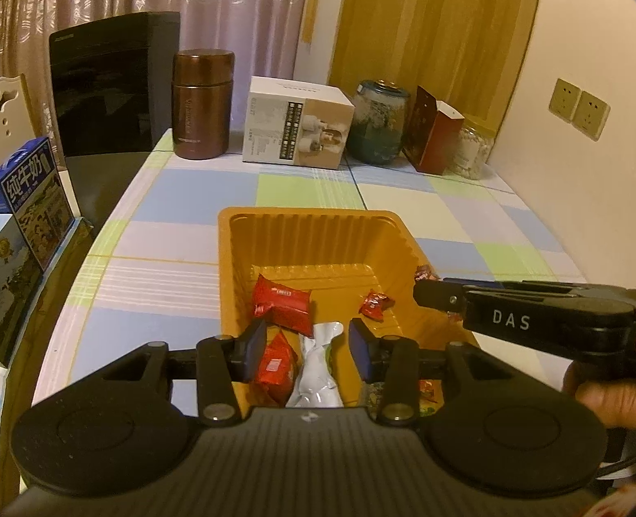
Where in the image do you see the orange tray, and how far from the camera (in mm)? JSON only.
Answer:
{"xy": [308, 220], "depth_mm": 334}

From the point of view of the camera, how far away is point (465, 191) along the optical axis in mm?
601

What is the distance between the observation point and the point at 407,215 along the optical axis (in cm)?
48.6

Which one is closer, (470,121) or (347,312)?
(347,312)

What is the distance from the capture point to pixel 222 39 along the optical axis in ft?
3.559

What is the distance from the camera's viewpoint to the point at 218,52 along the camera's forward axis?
1.369 feet

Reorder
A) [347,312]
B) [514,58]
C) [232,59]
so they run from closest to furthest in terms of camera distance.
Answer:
[347,312], [232,59], [514,58]

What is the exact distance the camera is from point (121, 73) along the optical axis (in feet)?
1.685

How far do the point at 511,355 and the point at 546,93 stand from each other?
640 mm

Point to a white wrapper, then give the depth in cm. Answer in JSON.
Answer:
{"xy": [317, 367], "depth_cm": 24.0}

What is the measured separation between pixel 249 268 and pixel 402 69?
0.557 metres

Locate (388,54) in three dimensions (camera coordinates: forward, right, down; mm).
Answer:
(540, 155, -437)

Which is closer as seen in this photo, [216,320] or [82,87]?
[216,320]

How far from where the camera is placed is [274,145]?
0.504 m

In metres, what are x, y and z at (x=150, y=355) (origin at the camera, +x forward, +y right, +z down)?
(0.082, -0.052, 0.031)

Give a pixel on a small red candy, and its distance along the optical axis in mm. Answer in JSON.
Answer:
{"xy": [374, 304], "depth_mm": 319}

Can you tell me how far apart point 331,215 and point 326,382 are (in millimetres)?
183

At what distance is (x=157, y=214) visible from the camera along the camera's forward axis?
1.243 feet

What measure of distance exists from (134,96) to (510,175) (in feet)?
3.222

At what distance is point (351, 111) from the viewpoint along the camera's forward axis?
1.585ft
